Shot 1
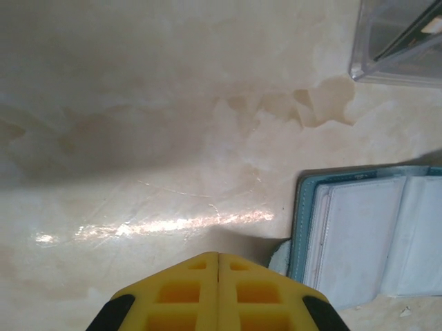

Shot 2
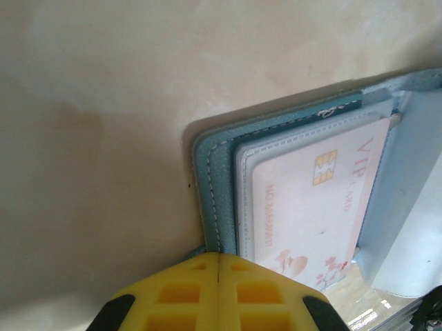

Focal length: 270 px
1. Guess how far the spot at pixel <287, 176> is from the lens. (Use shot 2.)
In camera coordinates, the spot at pixel <287, 176> has a depth of 3.2 inches.
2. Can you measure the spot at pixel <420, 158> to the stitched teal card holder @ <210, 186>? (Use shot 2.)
Taking depth into account, the spot at pixel <420, 158> and the stitched teal card holder @ <210, 186> are 3.0 inches apart.
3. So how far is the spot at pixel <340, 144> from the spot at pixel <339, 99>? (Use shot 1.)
The distance of the spot at pixel <340, 144> from the spot at pixel <339, 99> is about 1.0 inches.
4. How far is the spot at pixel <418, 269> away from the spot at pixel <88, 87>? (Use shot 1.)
A straight line from the spot at pixel <418, 269> to the spot at pixel <88, 87> would be 9.3 inches long.
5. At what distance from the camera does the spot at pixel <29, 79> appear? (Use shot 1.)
The estimated depth of the spot at pixel <29, 79> from the camera is 4.0 inches.
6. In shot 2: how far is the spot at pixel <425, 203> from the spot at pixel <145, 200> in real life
distance from the spot at pixel <145, 200> to the spot at pixel <425, 203> is roughly 4.0 inches
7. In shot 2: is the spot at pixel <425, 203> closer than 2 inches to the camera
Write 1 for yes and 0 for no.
0
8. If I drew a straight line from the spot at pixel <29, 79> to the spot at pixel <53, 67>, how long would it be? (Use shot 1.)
Taking depth into account, the spot at pixel <29, 79> and the spot at pixel <53, 67> are 0.4 inches apart.
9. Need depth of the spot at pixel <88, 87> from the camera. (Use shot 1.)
The spot at pixel <88, 87> appears at a camera distance of 4.3 inches.
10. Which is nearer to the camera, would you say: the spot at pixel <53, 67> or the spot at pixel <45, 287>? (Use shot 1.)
Between the spot at pixel <53, 67> and the spot at pixel <45, 287>, the one more in the foreground is the spot at pixel <53, 67>.
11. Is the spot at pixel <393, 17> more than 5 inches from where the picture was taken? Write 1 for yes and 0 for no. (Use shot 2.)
0
